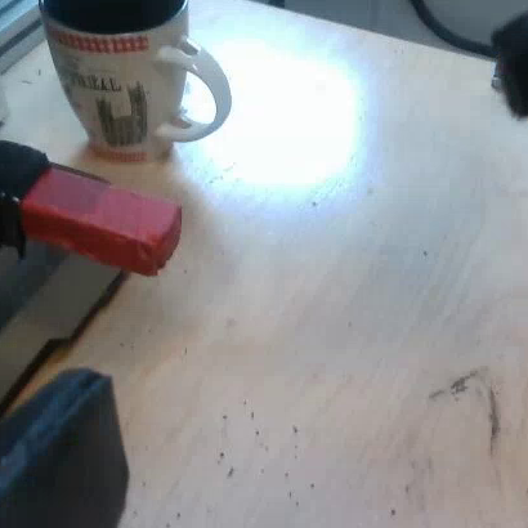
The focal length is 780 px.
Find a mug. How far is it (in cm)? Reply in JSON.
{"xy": [125, 58], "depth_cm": 42.6}
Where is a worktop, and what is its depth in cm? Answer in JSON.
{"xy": [408, 296], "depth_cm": 43.0}
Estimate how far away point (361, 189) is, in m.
0.492
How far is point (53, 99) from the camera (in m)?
0.539
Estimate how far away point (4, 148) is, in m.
0.252
